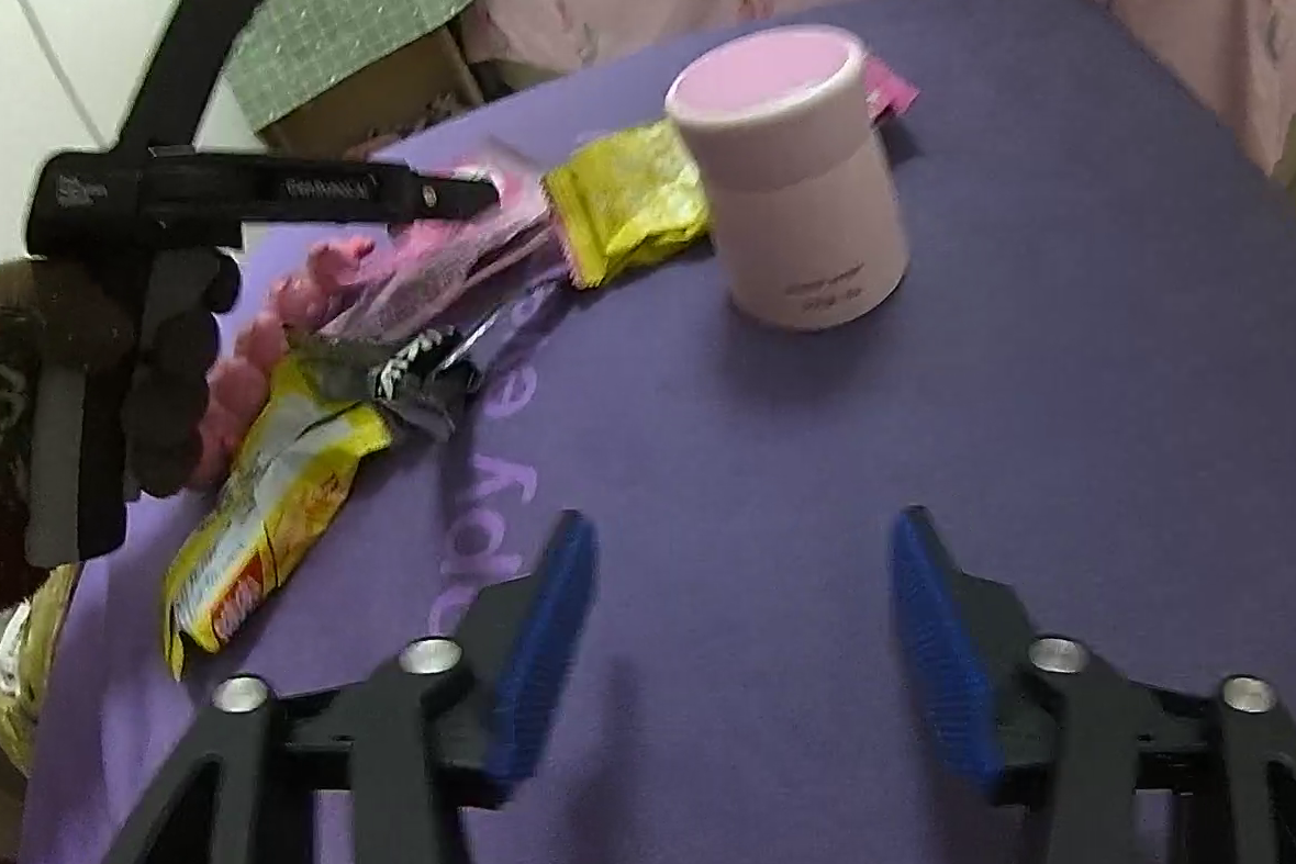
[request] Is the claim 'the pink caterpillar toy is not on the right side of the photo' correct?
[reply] yes
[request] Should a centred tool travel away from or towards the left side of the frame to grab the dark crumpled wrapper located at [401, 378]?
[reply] towards
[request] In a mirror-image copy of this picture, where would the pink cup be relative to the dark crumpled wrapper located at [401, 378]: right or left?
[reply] left
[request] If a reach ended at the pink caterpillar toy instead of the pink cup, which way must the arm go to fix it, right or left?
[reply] right
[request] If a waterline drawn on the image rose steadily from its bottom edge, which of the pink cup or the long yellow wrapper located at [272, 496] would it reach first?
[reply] the long yellow wrapper
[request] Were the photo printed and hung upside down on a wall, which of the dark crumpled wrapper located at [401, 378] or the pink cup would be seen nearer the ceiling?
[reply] the dark crumpled wrapper
